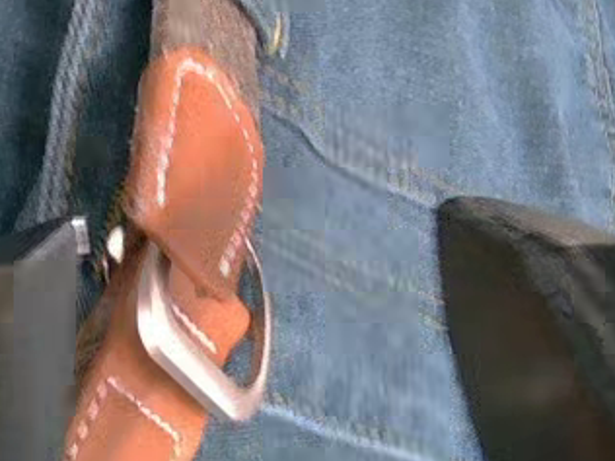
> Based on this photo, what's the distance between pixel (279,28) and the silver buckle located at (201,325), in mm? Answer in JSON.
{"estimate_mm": 81}
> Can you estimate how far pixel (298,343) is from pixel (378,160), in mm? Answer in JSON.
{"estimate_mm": 59}
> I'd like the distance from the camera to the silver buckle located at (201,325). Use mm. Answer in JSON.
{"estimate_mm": 123}
